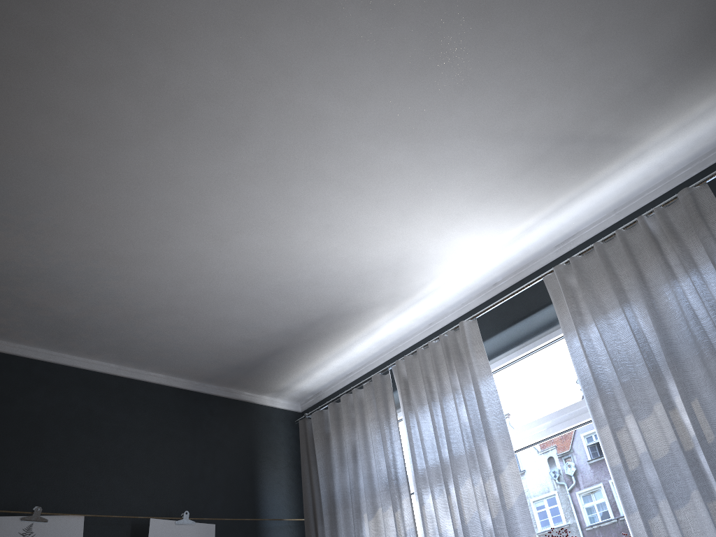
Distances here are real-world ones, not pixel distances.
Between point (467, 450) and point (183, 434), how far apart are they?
182 cm

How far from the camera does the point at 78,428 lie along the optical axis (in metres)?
3.47

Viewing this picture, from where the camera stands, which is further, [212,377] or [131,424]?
[212,377]

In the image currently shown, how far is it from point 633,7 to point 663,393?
4.77ft

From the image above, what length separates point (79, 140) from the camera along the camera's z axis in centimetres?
233

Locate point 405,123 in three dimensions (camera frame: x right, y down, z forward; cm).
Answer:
(19, -61, 245)

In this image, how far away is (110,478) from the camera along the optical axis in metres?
3.46

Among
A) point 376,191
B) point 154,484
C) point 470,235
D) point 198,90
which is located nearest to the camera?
point 198,90

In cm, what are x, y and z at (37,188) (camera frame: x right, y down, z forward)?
(-129, -36, 250)

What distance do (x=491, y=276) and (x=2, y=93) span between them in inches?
97.2

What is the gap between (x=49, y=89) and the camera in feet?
6.97

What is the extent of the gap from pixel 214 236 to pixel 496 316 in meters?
1.62

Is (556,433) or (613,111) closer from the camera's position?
(613,111)

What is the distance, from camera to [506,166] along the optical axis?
2737 mm

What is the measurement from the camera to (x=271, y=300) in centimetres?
340

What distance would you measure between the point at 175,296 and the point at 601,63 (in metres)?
2.27

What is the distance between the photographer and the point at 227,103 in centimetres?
227

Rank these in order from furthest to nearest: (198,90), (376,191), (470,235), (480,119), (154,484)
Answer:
(154,484)
(470,235)
(376,191)
(480,119)
(198,90)

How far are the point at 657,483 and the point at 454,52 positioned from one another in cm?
182

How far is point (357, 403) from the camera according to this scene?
3.89 metres

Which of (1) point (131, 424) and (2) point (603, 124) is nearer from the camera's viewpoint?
(2) point (603, 124)

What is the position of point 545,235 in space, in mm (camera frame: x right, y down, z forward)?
(969, -220, 3211)

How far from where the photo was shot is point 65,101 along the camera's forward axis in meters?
2.17
